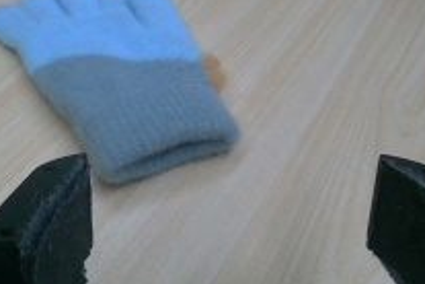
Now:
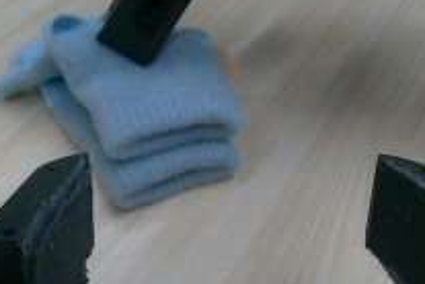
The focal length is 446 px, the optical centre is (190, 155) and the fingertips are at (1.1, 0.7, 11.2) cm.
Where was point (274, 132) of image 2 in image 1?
[273, 104]
